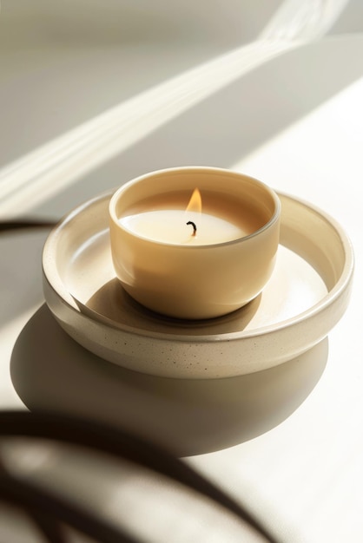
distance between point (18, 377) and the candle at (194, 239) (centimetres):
11.9
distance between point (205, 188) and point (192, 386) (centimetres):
12.2
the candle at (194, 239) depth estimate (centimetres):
57.2
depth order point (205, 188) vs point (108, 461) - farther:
point (205, 188)
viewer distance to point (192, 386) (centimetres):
55.5
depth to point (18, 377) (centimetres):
56.6
